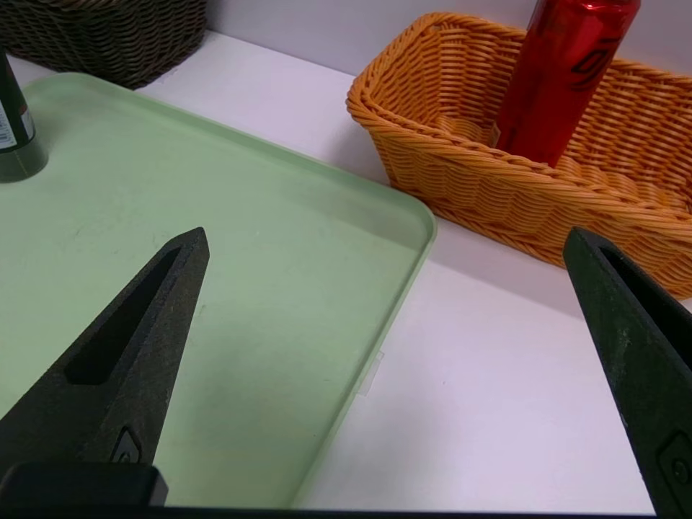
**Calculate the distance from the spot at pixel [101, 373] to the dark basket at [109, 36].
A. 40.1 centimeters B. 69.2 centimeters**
A. 40.1 centimeters

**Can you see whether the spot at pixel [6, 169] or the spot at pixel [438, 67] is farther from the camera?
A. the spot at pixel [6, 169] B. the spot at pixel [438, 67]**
B. the spot at pixel [438, 67]

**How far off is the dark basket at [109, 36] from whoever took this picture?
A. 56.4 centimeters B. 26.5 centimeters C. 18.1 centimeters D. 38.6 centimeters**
D. 38.6 centimeters

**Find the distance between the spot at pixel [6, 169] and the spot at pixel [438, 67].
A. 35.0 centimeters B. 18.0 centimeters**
A. 35.0 centimeters

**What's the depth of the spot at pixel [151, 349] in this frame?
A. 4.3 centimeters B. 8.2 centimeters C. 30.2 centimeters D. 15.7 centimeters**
B. 8.2 centimeters

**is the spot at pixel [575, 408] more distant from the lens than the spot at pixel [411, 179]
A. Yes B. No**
B. No

